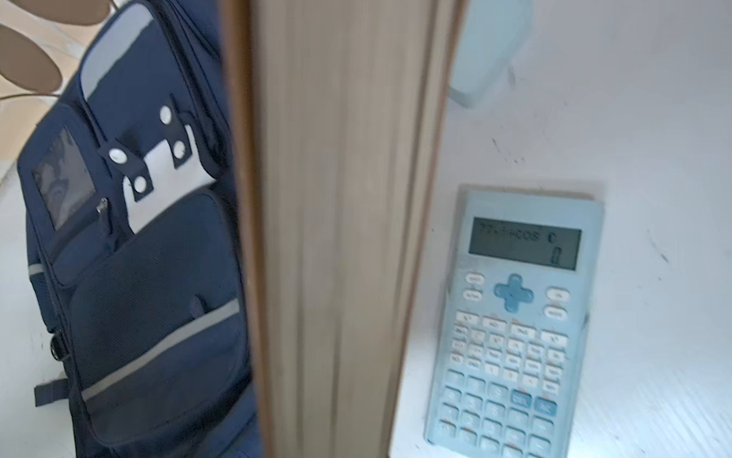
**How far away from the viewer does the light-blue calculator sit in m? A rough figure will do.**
0.23 metres

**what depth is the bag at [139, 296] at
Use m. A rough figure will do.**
0.31 metres

